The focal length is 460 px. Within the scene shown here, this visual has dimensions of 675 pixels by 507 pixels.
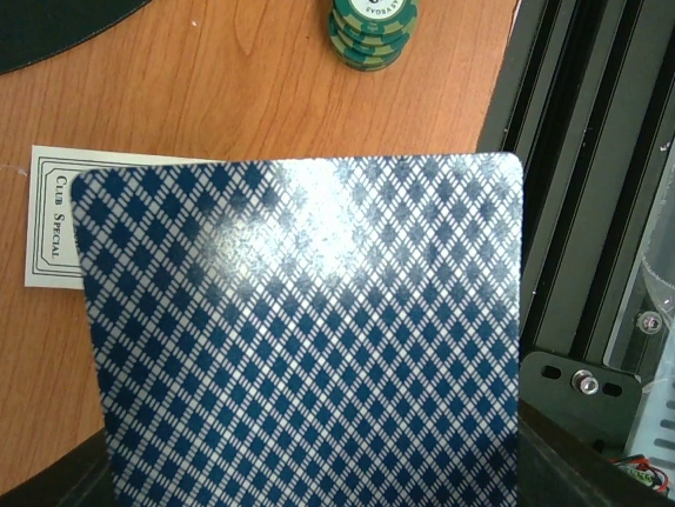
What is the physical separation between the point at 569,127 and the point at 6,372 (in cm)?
31.6

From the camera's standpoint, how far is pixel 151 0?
222 millimetres

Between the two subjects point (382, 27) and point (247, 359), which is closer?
point (247, 359)

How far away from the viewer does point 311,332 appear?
0.066m

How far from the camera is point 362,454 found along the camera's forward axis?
7.0cm

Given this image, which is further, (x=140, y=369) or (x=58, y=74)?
(x=58, y=74)

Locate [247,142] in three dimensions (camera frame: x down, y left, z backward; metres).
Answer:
(-0.055, 0.045, -0.230)

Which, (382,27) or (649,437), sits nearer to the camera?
(382,27)

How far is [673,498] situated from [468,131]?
233 millimetres

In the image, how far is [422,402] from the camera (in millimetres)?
71

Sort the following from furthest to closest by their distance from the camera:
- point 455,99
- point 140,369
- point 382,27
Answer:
point 455,99
point 382,27
point 140,369

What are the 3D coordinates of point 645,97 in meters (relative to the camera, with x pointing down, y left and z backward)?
(-0.083, -0.164, -0.244)

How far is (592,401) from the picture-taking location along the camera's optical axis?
24.1 centimetres

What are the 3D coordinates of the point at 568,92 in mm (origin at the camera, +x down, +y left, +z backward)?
(-86, -124, -246)

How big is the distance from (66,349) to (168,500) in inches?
7.77

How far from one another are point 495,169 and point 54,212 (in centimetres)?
20.5

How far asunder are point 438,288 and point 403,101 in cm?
18.6

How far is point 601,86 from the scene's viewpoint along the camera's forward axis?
24.4 cm

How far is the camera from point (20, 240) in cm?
22.4

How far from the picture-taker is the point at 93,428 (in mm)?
231

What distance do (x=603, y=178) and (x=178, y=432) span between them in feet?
0.832

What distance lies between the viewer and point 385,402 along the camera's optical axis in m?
0.070

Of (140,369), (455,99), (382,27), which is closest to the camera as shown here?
(140,369)
